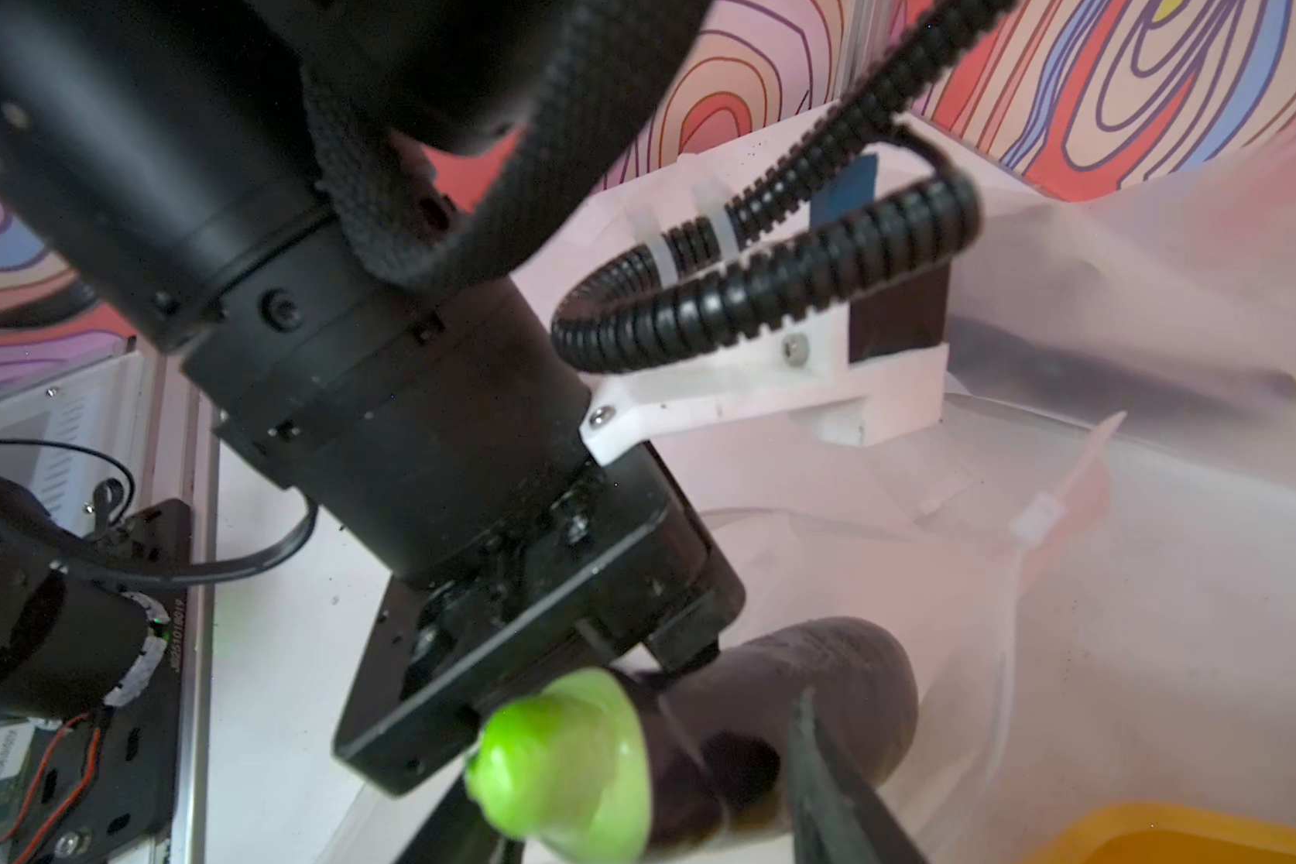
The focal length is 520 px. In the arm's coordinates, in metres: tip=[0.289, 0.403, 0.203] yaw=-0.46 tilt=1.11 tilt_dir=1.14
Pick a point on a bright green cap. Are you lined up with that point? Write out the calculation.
Bright green cap: at (557, 769)
Spot straight below the gripper: (691, 809)
Gap right in the picture ~ -0.010 m
Gap up in the picture ~ -0.009 m (measured parallel to the ground, though from here the point appears above the landing spot)
Picture right, in the arm's axes = (cos(yaw), sin(yaw)) = (cos(-0.46), sin(-0.46)) = (0.896, -0.444)
Picture up, in the arm's axes = (-sin(yaw), cos(yaw)) = (0.444, 0.896)
Move = gap right * picture right + gap up * picture up = -0.010 * (0.896, -0.444) + (-0.009) * (0.444, 0.896) = (-0.013, -0.004) m
New position = tip + move = (0.289, 0.403) + (-0.013, -0.004) = (0.276, 0.399) m
Distance to move = sqrt((-0.013)**2 + (-0.004)**2) = 0.014 m
Lined up (within 0.02 m)? 0.014 < 0.02, so yes
